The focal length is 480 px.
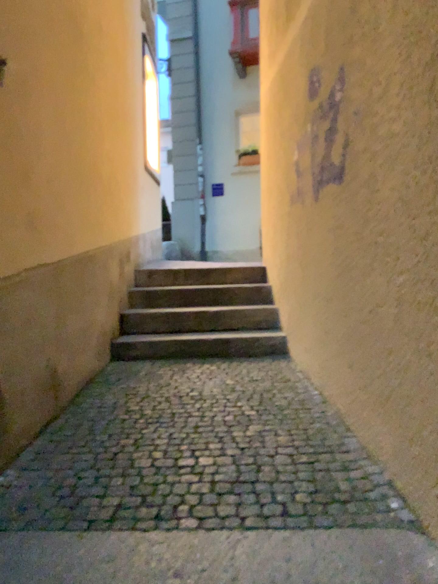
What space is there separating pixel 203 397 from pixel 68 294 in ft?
3.19

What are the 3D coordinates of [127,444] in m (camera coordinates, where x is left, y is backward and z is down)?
(0.38, -2.03, 0.68)

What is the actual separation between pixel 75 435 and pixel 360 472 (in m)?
1.22

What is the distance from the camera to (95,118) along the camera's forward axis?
3379 millimetres

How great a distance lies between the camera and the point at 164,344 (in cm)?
358

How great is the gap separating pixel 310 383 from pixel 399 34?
75.6 inches

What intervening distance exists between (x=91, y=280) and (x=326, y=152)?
1852 millimetres

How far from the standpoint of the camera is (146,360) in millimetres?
3484

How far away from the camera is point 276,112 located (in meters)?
3.34

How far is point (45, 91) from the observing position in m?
2.34

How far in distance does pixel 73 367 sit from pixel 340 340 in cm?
156

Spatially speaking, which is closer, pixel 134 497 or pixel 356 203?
pixel 134 497

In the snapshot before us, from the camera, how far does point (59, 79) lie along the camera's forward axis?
2555 mm

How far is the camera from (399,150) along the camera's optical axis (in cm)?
138

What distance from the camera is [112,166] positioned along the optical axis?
13.0 ft

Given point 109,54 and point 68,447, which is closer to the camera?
point 68,447

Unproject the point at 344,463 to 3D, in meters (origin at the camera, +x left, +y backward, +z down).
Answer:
(-0.48, -1.82, 0.68)

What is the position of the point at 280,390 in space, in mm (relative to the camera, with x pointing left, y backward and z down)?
(-362, -2762, 604)

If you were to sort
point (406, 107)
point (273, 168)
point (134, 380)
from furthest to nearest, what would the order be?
1. point (273, 168)
2. point (134, 380)
3. point (406, 107)

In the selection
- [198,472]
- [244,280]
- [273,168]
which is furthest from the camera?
[244,280]

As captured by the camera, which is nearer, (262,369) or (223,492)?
(223,492)

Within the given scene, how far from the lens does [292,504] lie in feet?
5.11

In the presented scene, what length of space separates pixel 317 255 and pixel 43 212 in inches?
53.6
